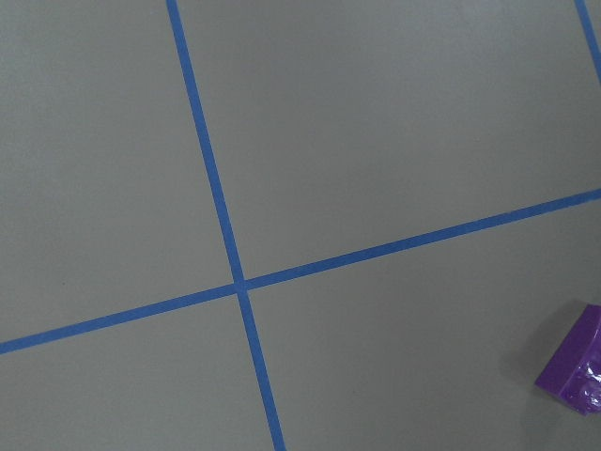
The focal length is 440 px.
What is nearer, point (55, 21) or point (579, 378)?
point (579, 378)

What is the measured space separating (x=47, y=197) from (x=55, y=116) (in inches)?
3.05

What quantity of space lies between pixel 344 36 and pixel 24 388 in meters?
0.45

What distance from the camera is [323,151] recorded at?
16.56 inches

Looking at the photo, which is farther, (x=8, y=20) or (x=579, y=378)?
(x=8, y=20)

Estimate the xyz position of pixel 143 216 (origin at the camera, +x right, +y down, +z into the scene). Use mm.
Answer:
(-148, -11, 411)

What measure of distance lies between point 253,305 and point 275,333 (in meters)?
0.03

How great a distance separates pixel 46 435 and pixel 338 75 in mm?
432

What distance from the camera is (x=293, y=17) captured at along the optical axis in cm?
42.9

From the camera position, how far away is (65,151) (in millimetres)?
412

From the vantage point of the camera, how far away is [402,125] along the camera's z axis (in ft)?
1.39

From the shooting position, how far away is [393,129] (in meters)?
0.42

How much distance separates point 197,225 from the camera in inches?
16.21

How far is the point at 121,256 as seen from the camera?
0.41 meters

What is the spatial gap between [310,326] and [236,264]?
91 millimetres

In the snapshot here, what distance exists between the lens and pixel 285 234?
1.358 feet

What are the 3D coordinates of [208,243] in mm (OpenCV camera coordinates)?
(-87, 15, 411)

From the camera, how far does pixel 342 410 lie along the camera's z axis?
0.40 meters

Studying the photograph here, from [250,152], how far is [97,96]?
0.16 meters

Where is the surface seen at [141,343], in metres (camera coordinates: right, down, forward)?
(-0.147, 0.106, 0.403)
